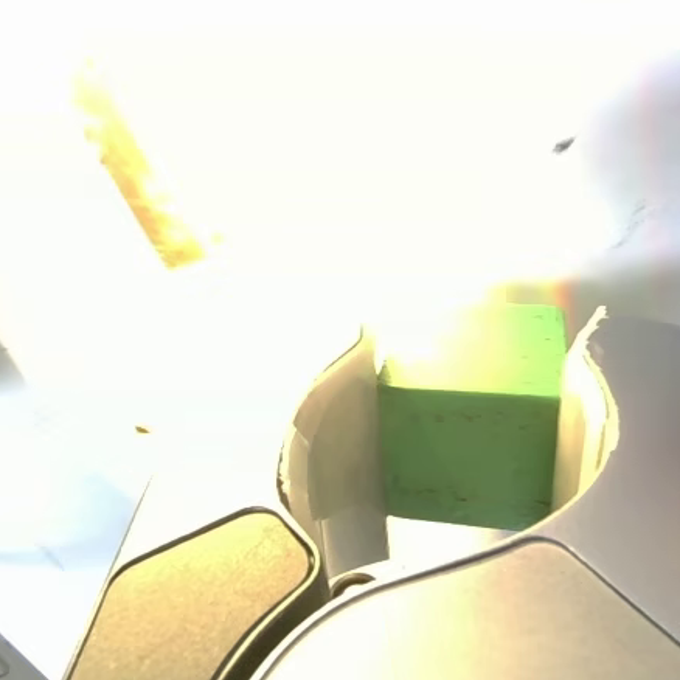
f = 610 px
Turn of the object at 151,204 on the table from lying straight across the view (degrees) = 62
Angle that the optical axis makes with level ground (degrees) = 55
